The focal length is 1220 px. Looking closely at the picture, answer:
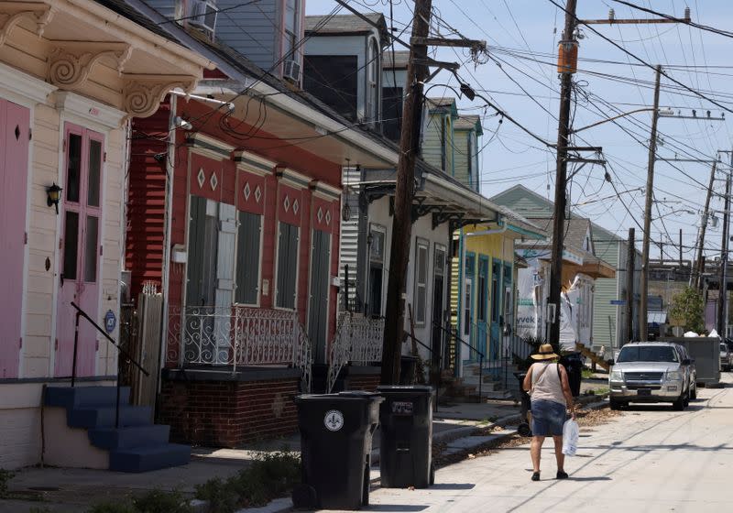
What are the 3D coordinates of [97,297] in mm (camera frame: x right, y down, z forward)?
(-3348, 508, 15148)

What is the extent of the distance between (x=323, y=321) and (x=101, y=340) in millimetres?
8638

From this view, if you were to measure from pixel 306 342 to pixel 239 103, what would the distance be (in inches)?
164

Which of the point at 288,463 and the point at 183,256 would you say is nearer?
the point at 288,463

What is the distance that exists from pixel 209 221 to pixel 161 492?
8.38 m

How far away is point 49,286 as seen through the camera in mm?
14086

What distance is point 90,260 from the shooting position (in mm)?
15062

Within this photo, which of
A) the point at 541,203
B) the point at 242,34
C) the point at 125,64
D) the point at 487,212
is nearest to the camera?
the point at 125,64

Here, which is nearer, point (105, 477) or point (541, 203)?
point (105, 477)

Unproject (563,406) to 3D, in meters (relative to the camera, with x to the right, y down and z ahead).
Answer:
(2.56, 1.95, 15.83)

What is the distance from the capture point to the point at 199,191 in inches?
712

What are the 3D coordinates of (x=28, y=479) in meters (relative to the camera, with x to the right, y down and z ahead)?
(-3.58, 2.37, 12.91)

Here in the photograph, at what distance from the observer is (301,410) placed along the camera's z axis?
1261 cm

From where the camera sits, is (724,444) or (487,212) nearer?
(724,444)

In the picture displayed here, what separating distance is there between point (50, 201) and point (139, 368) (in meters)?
2.47

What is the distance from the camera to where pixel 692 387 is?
118 feet

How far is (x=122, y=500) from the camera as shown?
36.5ft

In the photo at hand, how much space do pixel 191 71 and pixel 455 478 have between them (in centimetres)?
618

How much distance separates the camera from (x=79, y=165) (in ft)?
48.4

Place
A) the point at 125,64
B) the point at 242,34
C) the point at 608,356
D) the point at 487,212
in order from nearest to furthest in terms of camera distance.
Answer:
the point at 125,64 < the point at 242,34 < the point at 487,212 < the point at 608,356

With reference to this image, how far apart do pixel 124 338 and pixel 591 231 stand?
184 feet

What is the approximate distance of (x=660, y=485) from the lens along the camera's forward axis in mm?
14820

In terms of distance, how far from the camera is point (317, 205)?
2306 cm
